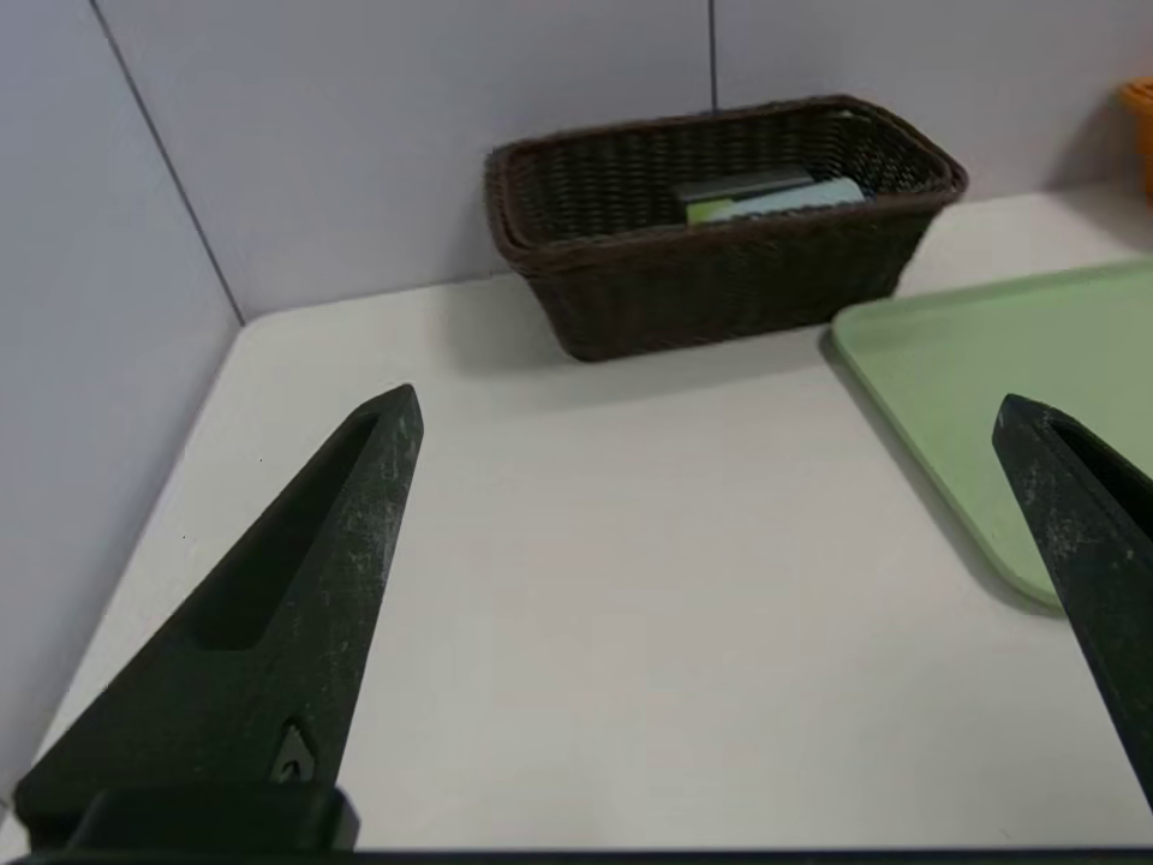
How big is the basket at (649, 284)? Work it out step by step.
Physical size ~ 27.4 cm
Edges: (506, 258), (965, 185)
Size in the image = sqrt((965 - 506)**2 + (258 - 185)**2) = 465 px
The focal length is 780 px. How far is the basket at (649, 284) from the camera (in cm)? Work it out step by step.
Depth = focal length * physical size / size in the image = 780 * 27.4 / 465 = 46.0 cm
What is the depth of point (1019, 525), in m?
0.371
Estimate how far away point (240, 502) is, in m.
0.445
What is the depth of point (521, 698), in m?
0.325
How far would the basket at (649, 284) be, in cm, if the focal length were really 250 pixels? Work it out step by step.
Depth = focal length * physical size / size in the image = 250 * 27.4 / 465 = 14.7 cm
